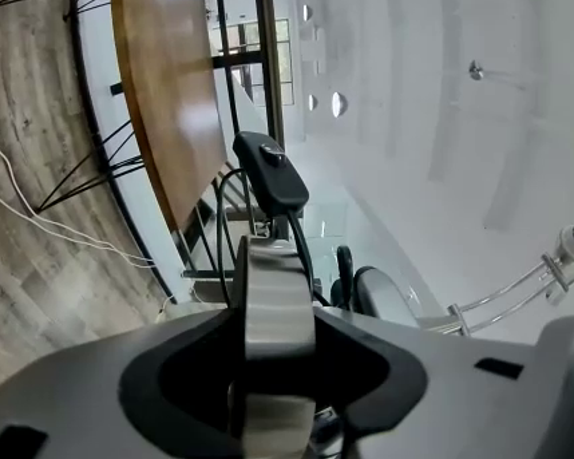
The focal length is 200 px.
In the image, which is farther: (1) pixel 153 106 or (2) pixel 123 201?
(2) pixel 123 201

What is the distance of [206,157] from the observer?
0.624 m

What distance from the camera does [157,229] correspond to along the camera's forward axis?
4.151 feet

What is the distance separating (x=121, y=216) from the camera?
983 mm

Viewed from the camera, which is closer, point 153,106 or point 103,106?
point 153,106

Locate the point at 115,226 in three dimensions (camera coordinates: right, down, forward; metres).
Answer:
(-0.986, 0.001, 0.940)

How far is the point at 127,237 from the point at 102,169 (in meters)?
0.445

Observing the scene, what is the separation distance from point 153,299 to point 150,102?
139.6 cm

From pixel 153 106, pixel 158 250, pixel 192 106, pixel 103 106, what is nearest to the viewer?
pixel 153 106

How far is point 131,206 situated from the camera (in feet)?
3.392

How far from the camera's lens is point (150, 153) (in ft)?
1.067

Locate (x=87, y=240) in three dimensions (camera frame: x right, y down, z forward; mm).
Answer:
(-985, 73, 740)

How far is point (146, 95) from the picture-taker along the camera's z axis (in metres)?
0.286

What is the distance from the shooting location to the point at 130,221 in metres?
1.033

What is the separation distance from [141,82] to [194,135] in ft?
0.861

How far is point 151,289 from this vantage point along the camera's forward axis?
1.247m

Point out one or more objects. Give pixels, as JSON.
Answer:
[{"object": "lamp", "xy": [339, 105]}, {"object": "black switch", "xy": [270, 171]}]

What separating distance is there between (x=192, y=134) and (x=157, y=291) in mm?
1289
